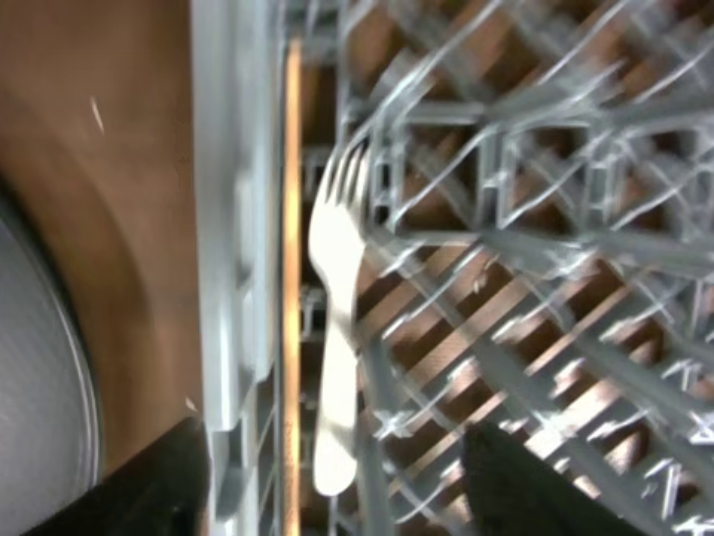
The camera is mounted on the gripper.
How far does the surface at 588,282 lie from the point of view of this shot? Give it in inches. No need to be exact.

~10 inches

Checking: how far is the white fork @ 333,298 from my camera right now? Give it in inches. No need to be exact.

~8 inches

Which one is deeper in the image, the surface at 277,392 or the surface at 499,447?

the surface at 277,392

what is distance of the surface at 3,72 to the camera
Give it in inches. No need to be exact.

~9 inches

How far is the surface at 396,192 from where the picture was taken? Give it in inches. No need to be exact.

~9 inches

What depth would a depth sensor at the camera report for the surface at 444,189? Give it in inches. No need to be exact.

~9 inches

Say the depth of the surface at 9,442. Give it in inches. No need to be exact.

~10 inches

